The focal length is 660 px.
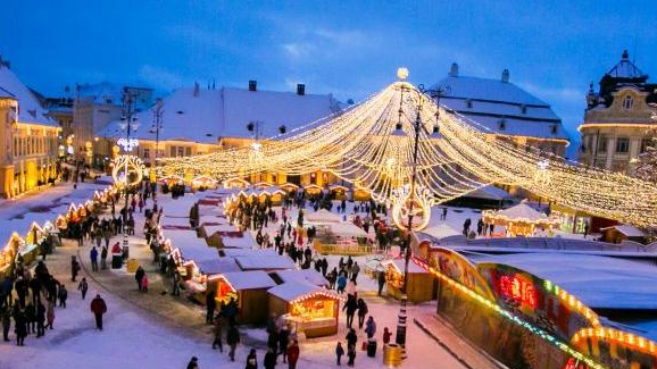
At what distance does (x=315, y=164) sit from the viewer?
92.5ft

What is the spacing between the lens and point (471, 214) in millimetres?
52821

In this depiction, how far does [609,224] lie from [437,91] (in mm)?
26343

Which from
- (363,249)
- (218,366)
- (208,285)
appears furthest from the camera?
(363,249)

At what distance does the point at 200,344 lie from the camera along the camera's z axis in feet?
60.2

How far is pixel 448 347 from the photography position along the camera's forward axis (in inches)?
781

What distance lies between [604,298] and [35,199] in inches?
1790

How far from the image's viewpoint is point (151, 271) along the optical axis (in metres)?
27.5

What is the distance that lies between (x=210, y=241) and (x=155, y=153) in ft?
125

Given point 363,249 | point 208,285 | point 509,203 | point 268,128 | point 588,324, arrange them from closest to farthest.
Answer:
1. point 588,324
2. point 208,285
3. point 363,249
4. point 509,203
5. point 268,128

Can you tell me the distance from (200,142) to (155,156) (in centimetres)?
519

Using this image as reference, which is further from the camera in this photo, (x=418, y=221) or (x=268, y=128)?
(x=268, y=128)

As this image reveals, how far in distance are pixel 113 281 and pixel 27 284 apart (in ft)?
17.3

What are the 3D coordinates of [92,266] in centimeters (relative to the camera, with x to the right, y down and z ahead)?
(-978, 346, 2760)

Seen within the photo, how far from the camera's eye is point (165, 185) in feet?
194

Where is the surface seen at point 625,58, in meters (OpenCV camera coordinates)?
(31.76, -13.33, 70.60)

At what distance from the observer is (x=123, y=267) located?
27703 millimetres

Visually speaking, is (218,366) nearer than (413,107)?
Yes

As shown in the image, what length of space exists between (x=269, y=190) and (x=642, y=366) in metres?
36.8

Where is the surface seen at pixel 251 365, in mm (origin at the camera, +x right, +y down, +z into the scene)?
(-1772, 4218, 15150)

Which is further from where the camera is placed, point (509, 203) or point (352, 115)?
point (509, 203)

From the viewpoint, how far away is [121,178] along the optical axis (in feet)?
129

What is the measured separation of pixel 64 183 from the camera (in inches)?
2572
